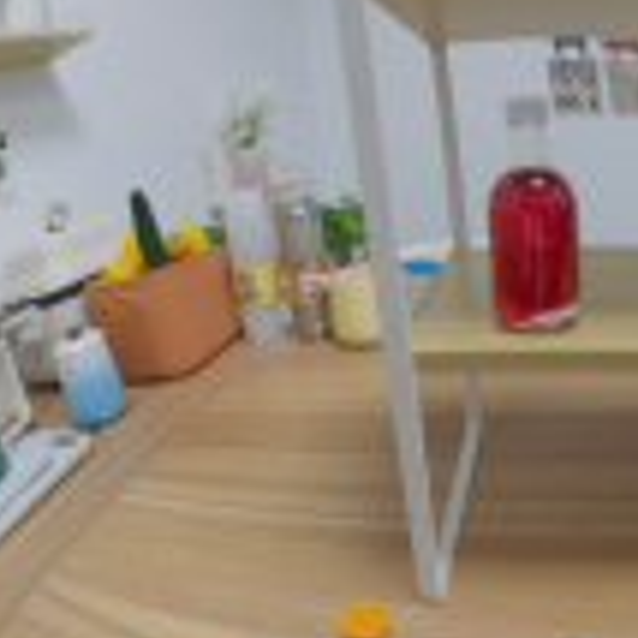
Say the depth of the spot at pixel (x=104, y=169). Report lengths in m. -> Around 1.046 metres.
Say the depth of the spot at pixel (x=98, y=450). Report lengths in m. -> Around 0.545 metres.
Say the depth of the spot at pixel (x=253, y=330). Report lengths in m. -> Around 0.759 metres.
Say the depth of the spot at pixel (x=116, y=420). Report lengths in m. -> Around 0.614 metres.
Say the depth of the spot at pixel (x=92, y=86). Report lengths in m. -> Around 0.984 metres.
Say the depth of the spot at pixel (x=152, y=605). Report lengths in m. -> Around 0.303 metres.
